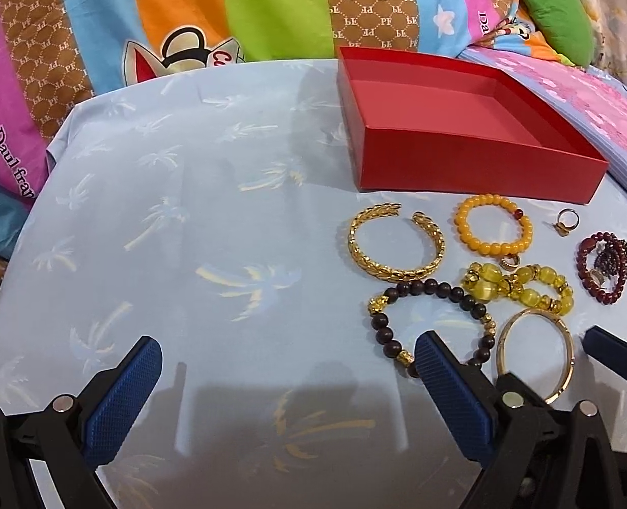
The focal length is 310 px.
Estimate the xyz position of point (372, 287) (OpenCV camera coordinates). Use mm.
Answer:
(32, 18, 167)

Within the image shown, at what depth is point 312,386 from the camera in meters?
0.133

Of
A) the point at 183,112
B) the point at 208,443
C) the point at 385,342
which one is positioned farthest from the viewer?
the point at 183,112

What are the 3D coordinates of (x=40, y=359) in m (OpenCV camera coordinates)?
(-0.161, 0.066, 0.127)

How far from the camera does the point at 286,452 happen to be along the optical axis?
11.3cm

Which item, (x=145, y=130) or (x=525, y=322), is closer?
(x=525, y=322)

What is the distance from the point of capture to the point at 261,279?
6.72 inches

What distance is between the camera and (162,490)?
3.76 inches

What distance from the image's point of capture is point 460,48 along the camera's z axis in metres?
0.414

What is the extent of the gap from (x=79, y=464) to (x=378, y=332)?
0.433ft

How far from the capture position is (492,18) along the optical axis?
0.410 m

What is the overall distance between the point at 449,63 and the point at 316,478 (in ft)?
1.488

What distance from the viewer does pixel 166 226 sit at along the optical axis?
19.7 cm

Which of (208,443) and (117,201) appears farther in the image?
(117,201)

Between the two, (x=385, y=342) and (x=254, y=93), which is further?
(x=254, y=93)

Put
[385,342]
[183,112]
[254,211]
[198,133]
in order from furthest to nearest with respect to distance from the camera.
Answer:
[183,112]
[198,133]
[254,211]
[385,342]

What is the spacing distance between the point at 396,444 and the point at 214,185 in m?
0.207

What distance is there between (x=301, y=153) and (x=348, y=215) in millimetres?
83

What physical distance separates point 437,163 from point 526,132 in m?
0.223

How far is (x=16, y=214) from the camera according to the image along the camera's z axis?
321 millimetres

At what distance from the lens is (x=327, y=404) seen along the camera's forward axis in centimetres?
12.8

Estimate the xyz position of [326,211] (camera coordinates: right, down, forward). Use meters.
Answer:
(0.009, -0.028, 0.205)

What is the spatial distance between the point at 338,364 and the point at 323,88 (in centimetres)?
32.6
